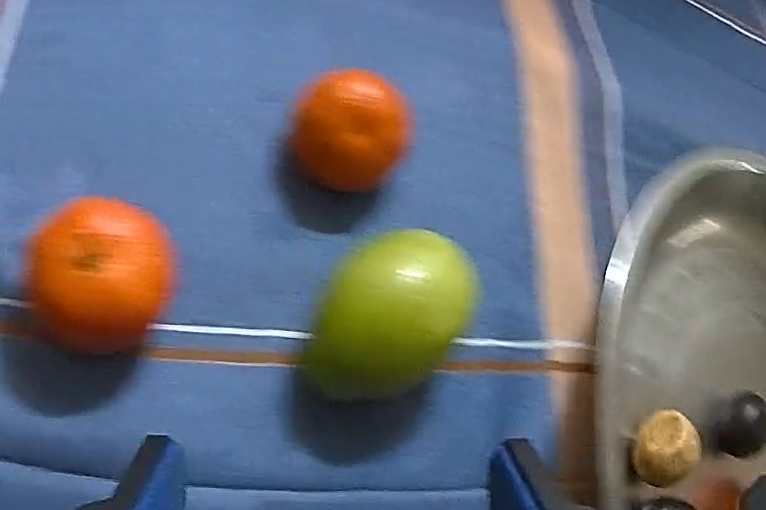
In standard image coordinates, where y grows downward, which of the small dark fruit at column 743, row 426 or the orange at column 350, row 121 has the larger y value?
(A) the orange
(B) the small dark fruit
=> B
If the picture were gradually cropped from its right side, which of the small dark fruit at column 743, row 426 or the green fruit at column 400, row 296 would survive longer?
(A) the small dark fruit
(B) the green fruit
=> B
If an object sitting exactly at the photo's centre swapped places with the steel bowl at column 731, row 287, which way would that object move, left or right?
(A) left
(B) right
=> B
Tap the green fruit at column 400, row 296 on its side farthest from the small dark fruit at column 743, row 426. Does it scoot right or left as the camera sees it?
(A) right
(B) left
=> A
